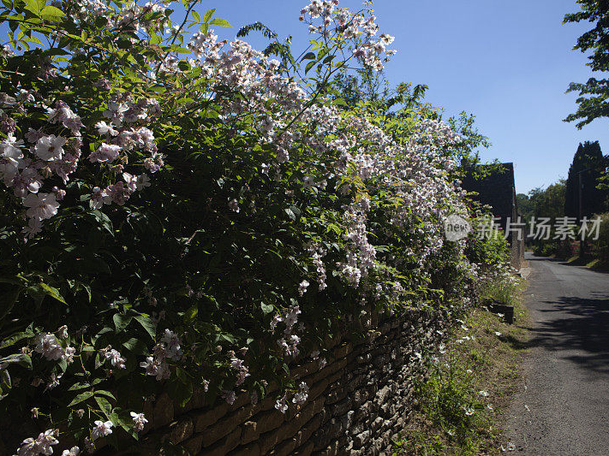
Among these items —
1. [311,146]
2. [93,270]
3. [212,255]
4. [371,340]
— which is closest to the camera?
[93,270]

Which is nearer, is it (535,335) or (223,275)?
(223,275)

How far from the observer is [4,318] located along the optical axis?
1.49 metres

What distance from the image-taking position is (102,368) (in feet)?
5.48

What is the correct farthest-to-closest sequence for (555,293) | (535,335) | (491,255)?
(555,293)
(491,255)
(535,335)

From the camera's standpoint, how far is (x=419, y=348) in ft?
20.0

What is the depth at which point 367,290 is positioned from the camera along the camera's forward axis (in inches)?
145

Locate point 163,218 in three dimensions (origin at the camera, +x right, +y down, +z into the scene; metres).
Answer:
(-0.76, -0.05, 2.16)

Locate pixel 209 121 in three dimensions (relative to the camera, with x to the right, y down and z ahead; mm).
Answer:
(-632, -706, 2665)

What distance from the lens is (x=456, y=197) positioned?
32.9 ft

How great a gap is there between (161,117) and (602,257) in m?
40.0

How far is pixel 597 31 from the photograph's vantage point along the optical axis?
17693mm

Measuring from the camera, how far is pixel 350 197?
3.74 meters

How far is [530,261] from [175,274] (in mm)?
47190

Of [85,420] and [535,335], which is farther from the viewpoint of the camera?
[535,335]

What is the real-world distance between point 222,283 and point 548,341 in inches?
365

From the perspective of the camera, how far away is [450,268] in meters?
7.89

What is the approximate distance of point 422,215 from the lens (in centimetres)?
589

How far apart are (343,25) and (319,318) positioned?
2268 millimetres

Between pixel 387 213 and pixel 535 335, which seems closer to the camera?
pixel 387 213

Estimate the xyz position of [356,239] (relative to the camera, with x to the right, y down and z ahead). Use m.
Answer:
(0.42, 0.10, 3.24)

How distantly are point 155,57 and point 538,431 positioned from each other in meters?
5.85

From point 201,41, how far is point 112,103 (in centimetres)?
139
